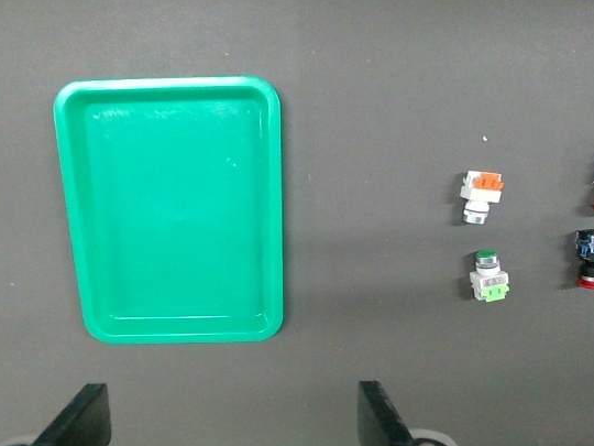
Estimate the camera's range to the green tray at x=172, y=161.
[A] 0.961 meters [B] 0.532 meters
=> B
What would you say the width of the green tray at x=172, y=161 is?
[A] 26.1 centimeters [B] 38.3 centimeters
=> A
